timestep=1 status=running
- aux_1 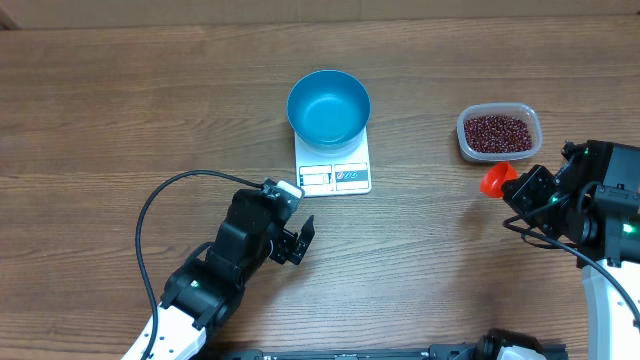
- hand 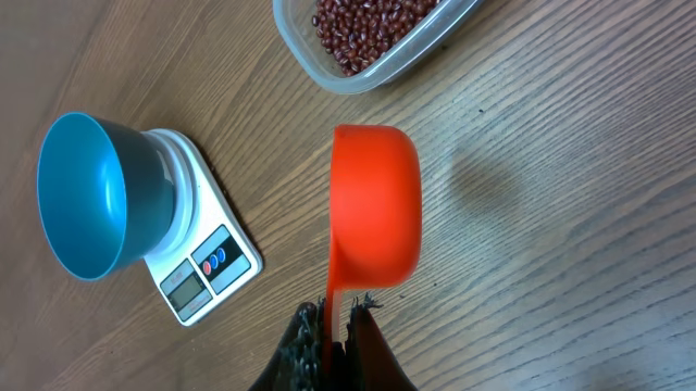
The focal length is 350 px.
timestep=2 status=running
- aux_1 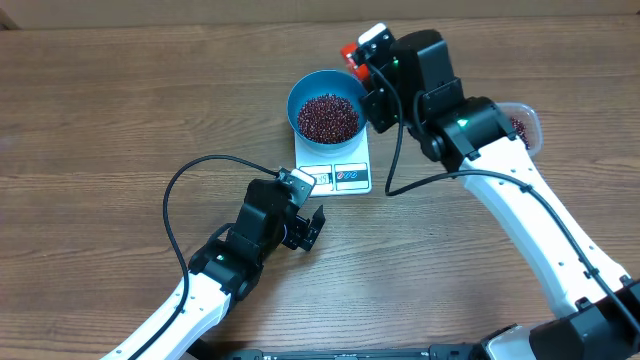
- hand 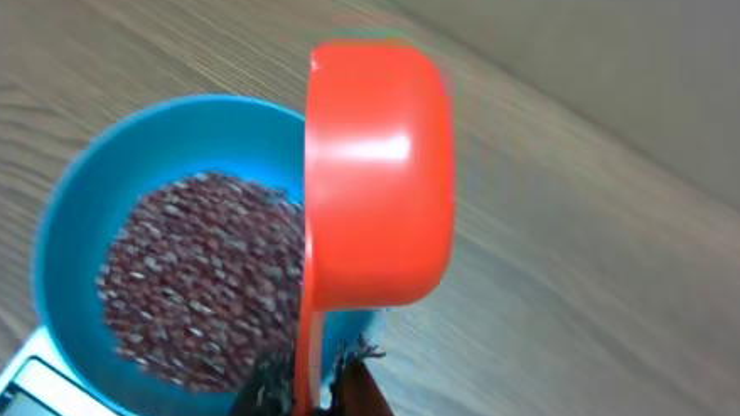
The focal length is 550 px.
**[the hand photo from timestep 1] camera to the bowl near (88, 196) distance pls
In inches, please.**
Around 16.2 in.

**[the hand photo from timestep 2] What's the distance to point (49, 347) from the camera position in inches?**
Around 11.7 in.

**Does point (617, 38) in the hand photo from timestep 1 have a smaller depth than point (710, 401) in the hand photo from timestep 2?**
Yes.

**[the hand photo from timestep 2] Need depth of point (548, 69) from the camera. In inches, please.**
Around 17.7 in.

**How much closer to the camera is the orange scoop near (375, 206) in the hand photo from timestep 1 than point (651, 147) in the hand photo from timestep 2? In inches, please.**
14.5 in.

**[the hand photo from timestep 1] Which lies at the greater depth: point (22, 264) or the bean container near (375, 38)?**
Point (22, 264).

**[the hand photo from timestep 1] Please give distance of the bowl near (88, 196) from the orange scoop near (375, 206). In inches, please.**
Around 17.6 in.

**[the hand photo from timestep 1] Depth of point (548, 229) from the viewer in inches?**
Around 9.7 in.

